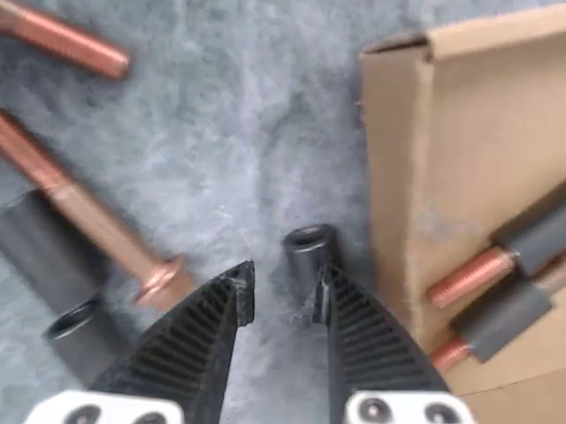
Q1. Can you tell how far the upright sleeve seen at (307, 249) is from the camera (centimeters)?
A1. 13.2

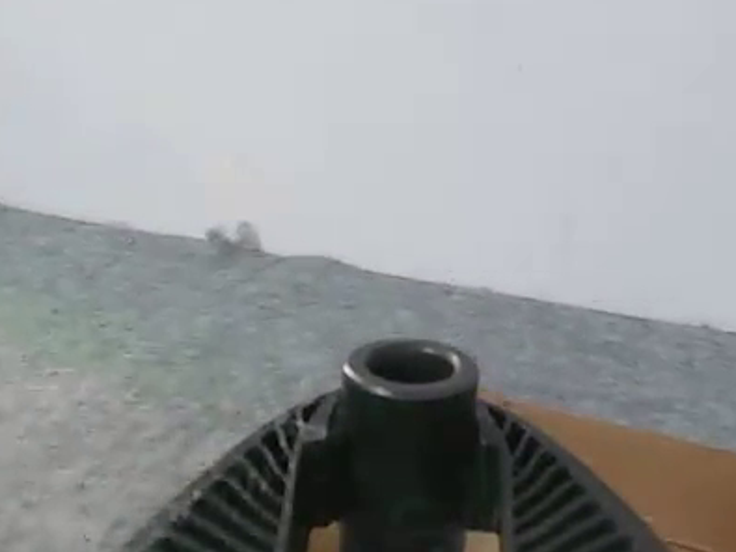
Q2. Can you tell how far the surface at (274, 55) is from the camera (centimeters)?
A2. 48.4

